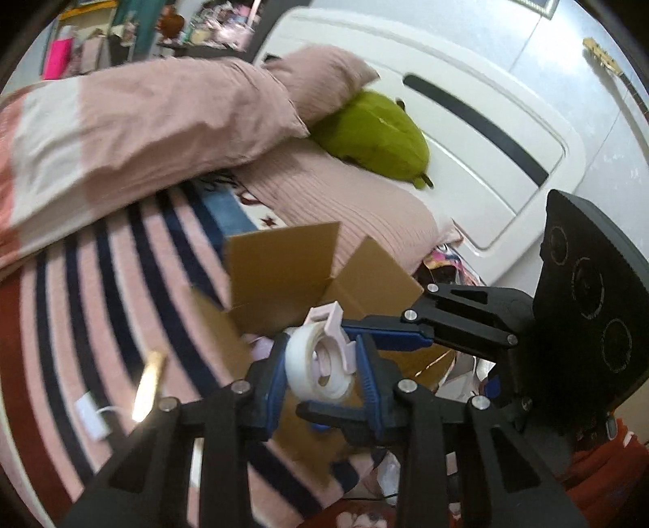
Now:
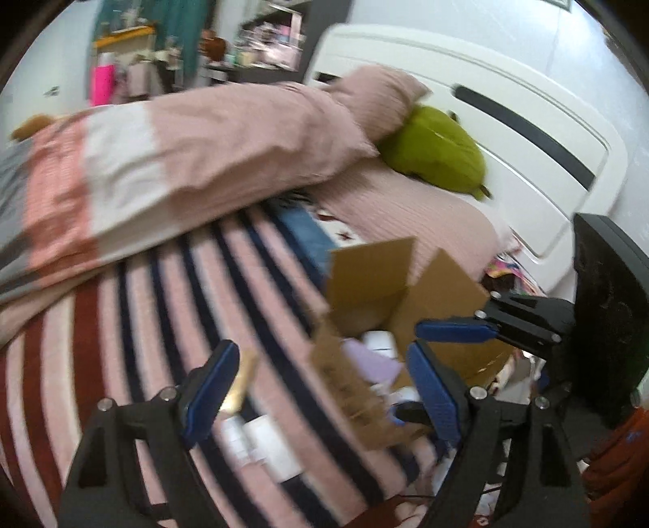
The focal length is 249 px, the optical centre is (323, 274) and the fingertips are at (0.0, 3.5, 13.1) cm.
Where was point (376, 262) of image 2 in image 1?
[290, 249]
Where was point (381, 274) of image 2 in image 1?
[298, 262]
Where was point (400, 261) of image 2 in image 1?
[321, 248]
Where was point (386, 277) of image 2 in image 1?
[305, 266]
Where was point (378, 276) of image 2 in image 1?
[293, 265]
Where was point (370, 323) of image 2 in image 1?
[288, 318]
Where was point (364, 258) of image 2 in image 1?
[274, 243]
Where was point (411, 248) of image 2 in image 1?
[336, 235]
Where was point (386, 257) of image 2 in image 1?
[304, 244]
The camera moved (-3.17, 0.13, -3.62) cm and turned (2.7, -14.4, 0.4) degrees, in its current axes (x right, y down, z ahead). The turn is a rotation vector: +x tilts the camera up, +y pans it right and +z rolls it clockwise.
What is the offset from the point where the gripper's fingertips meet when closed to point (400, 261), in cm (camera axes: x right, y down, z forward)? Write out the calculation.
Match in image 1: (321, 248)
Lens distortion: too large to triangulate
Depth ≈ 29.0 cm
Right of the camera ≈ 9.2 cm
Down from the camera ≈ -1.6 cm
From the fingertips = (right, down, depth) − fingertips = (9.2, -1.6, 29.0) − (0.0, 3.5, 13.1) = (9.2, -5.1, 15.9) cm
Between the fingers? no
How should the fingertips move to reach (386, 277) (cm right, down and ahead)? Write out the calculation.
Match in image 1: (305, 266)
Lens distortion: too large to triangulate
Depth ≈ 29.1 cm
Right of the camera ≈ 7.6 cm
Down from the camera ≈ 0.3 cm
From the fingertips = (right, down, depth) − fingertips = (7.6, 0.3, 29.1) − (0.0, 3.5, 13.1) = (7.6, -3.2, 16.0) cm
Between the fingers? no
